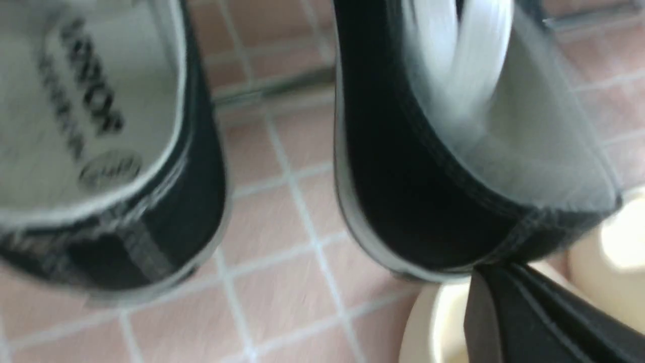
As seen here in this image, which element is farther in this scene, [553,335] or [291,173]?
[291,173]

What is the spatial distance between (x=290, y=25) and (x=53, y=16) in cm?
15.4

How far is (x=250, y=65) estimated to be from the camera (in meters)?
0.26

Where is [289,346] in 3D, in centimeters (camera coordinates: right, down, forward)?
(-1.7, 7.7, 22.0)

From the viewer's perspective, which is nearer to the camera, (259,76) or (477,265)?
(477,265)

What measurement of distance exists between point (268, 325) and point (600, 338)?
0.555 ft

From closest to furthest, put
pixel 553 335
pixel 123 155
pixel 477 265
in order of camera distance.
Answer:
pixel 553 335, pixel 477 265, pixel 123 155

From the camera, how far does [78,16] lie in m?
0.15

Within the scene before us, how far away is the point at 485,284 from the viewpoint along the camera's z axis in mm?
105

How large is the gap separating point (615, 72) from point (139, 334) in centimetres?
34.1

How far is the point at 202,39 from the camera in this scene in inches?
10.27

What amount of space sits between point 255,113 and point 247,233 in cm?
6.9

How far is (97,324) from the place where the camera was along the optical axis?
0.678 ft

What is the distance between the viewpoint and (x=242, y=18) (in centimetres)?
27.0

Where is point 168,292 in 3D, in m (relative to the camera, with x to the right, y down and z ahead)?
(-0.074, 0.050, 0.216)

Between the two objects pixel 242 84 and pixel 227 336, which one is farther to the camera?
pixel 242 84

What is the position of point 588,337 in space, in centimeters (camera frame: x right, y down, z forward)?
(4.4, 2.5, 7.7)

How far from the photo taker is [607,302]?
244 millimetres

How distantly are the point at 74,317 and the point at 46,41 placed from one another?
124mm

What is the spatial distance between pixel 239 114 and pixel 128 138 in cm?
11.5

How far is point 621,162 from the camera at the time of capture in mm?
295

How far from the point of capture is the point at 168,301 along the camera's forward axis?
0.707ft

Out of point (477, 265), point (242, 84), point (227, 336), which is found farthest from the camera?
point (242, 84)
